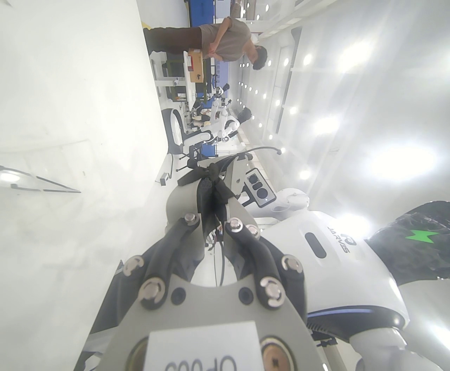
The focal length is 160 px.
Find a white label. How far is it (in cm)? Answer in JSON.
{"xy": [230, 347], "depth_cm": 4.8}
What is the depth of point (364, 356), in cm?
31.7
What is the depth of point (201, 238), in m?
0.098
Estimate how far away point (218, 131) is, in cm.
239.9
